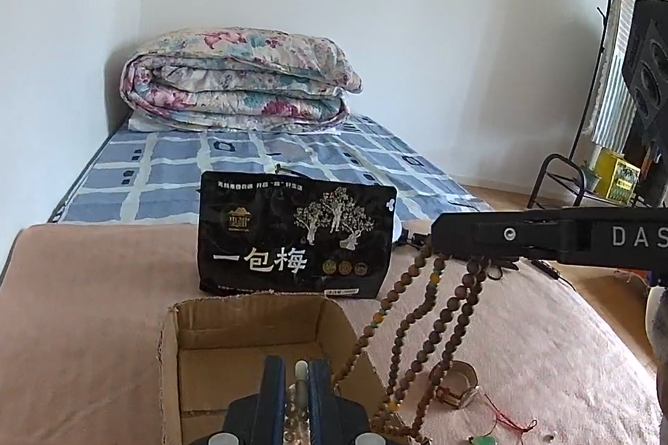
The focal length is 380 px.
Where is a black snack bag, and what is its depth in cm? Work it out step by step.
Pixel: (269, 232)
Opposite edges: (198, 231), (391, 241)
Size in pixels = √((391 − 198)² + (241 − 231)²) = 193 px
Actual size ≈ 23.4 cm
Distance = focal length × actual size / size in pixels = 380 × 23.4 / 193 = 46.1 cm
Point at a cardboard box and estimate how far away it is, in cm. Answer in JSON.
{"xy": [215, 343], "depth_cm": 38.6}
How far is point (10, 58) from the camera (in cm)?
36.0
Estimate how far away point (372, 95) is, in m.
1.61
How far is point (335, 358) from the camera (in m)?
0.38
